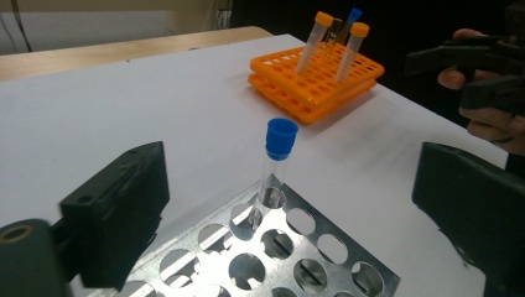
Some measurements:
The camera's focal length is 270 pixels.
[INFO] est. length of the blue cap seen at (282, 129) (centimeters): 2
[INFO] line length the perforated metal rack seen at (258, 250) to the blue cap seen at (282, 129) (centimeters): 7
